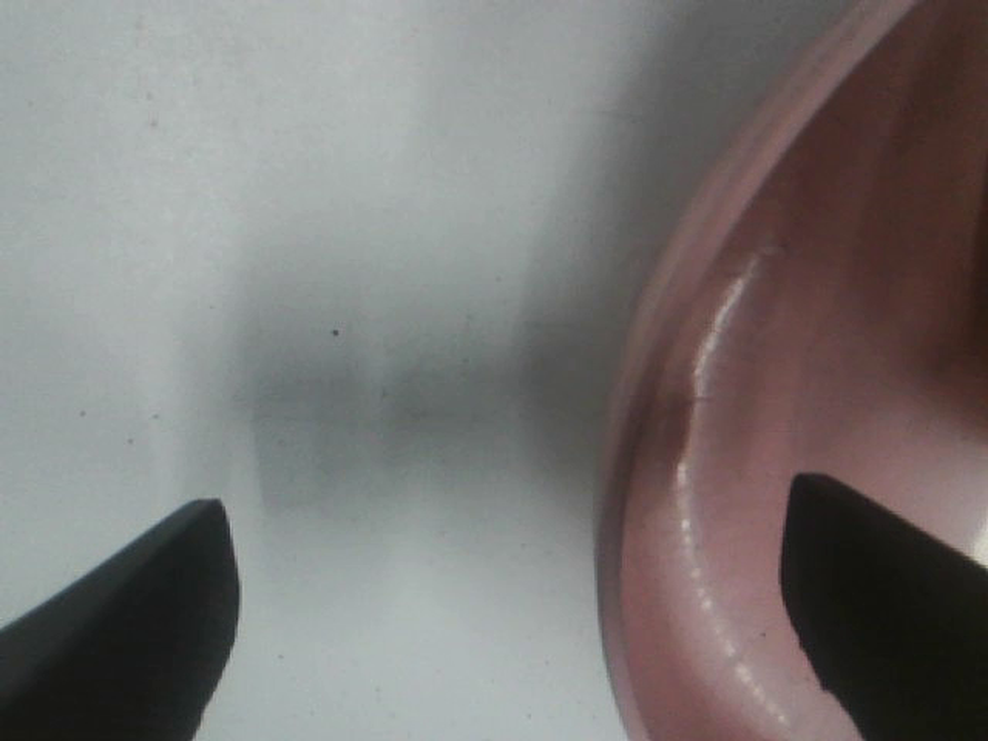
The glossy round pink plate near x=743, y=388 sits 1.9 in from the gripper's fingertips.
